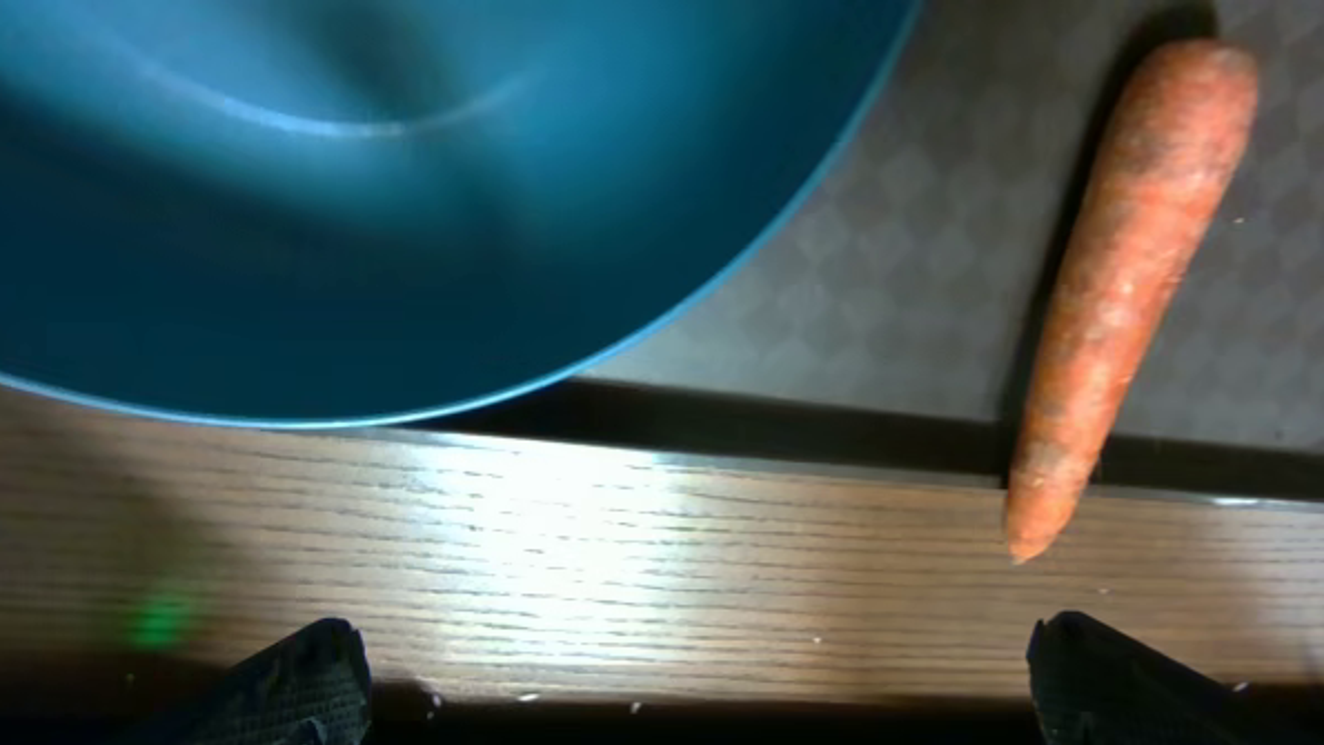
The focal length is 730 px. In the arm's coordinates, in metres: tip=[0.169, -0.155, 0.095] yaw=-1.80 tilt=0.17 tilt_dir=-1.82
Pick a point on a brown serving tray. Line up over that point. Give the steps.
Brown serving tray: pixel (848, 359)
Going straight down, the gripper lands at: (621, 354)
Offset right in the picture ≈ 0.062 m
Offset up in the picture ≈ -0.005 m
Picture right, in the arm's axes = (cos(yaw), sin(yaw)) = (cos(-1.80), sin(-1.80)) = (-0.227, -0.974)
Picture up, in the arm's axes = (-sin(yaw), cos(yaw)) = (0.974, -0.227)
Move = offset right × picture right + offset up × picture up = 0.062 × (-0.227, -0.974) + (-0.005) × (0.974, -0.227) = (-0.019, -0.059) m
Target = tip + move = (0.169, -0.155) + (-0.019, -0.059) = (0.150, -0.214) m
Distance to move = √((-0.019)² + (-0.059)²) = 0.062 m
Lined up to begin with (within 0.02 m)? 0.062 ≥ 0.02, so no
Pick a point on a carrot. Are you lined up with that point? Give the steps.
Carrot: pixel (1180, 125)
Going straight down, the gripper lands at: (621, 354)
Offset right in the picture ≈ 0.121 m
Offset up in the picture ≈ 0.059 m
Picture right, in the arm's axes = (cos(yaw), sin(yaw)) = (cos(-1.80), sin(-1.80)) = (-0.227, -0.974)
Picture up, in the arm's axes = (-sin(yaw), cos(yaw)) = (0.974, -0.227)
Move = offset right × picture right + offset up × picture up = 0.121 × (-0.227, -0.974) + 0.059 × (0.974, -0.227) = (0.030, -0.131) m
Target = tip + move = (0.169, -0.155) + (0.030, -0.131) = (0.199, -0.286) m
Distance to move = √(0.030² + (-0.131)²) = 0.134 m
Lined up (within 0.02 m)? 0.134 ≥ 0.02, so no
